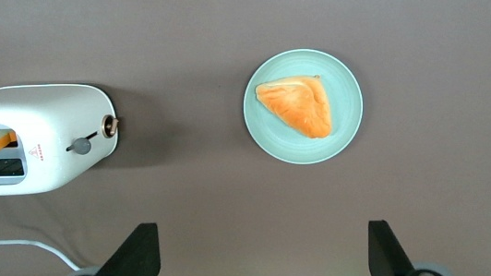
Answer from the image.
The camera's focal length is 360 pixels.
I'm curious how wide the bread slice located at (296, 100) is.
about 3.6 inches
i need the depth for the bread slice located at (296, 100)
about 22.6 inches
